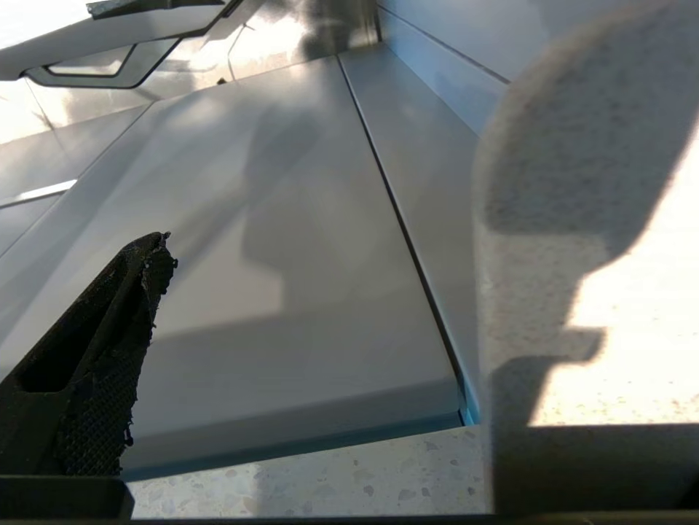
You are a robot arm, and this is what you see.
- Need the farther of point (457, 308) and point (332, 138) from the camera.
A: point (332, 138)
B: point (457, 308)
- A
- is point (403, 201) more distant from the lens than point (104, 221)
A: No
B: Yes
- A
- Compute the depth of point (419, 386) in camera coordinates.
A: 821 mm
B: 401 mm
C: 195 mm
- C
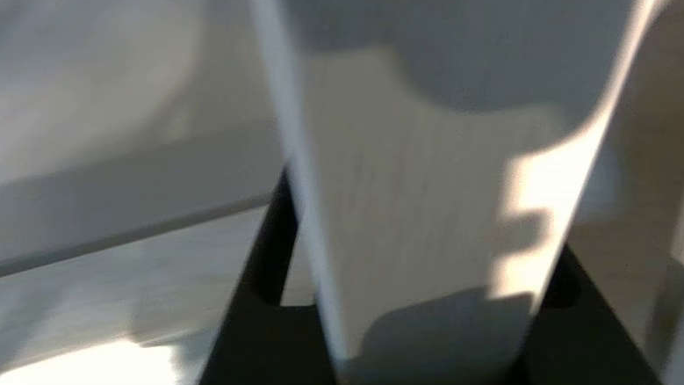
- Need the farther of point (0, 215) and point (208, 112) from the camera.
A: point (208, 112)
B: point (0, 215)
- A
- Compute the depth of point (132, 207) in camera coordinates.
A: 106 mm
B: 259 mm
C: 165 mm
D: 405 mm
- B
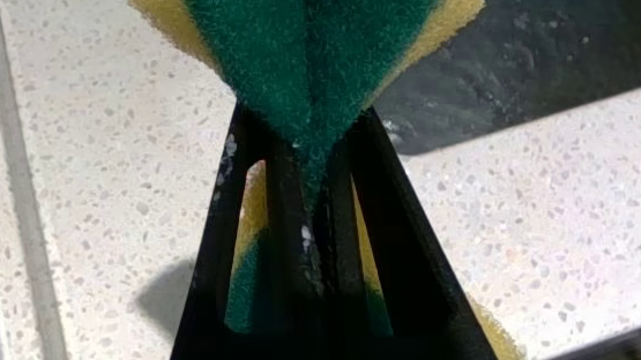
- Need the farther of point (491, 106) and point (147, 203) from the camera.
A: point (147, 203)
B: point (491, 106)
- B
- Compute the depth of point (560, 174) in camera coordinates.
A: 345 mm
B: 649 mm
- A
